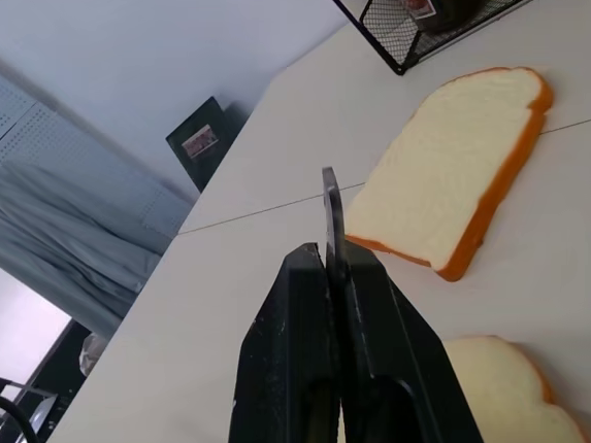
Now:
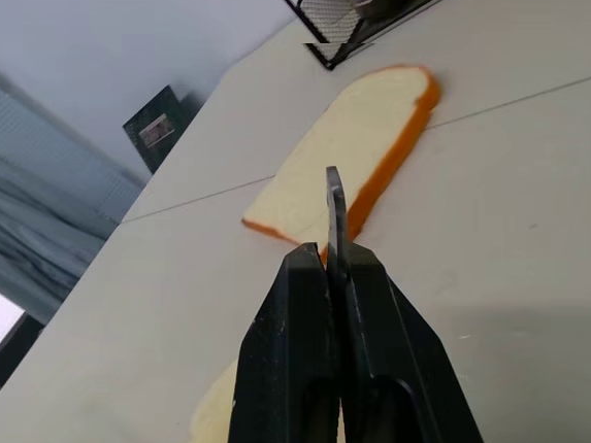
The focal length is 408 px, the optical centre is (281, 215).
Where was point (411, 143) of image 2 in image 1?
[528, 149]
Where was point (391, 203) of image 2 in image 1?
[516, 212]
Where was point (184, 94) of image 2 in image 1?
[226, 105]
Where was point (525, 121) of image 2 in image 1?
out of view
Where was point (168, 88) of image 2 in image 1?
[212, 98]
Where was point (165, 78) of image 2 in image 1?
[209, 89]
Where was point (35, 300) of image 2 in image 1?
[87, 310]
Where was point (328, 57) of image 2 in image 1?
[399, 61]
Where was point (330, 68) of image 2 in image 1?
[401, 73]
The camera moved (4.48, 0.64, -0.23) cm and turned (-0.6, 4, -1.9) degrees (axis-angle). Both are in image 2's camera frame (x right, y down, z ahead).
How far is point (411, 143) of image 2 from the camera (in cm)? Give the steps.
Same point in image 1: (528, 149)
Lens distortion: small
Without the rotation = (528, 149) rotated by (0.6, -4, 1.9) degrees = (493, 155)
Parallax in x = 493 - 411 = 82 px
Pixels from centre = 493 - 281 = 212 px
Depth = (focal length * move right - pixels from centre * move ahead) / parallax = (408 * 4.48 - 212 * (-0.23)) / 82 = (1827.84 - (-48.76)) / 82 = 1876.6 / 82 = 22.9 cm
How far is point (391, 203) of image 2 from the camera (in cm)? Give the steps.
Same point in image 1: (516, 212)
Lens distortion: small
Without the rotation = (516, 212) rotated by (0.6, -4, 1.9) degrees = (480, 215)
Parallax in x = 480 - 391 = 89 px
Pixels from centre = 480 - 281 = 199 px
Depth = (focal length * move right - pixels from centre * move ahead) / parallax = (408 * 4.48 - 199 * (-0.23)) / 89 = (1827.84 - (-45.77)) / 89 = 1873.61 / 89 = 21.1 cm
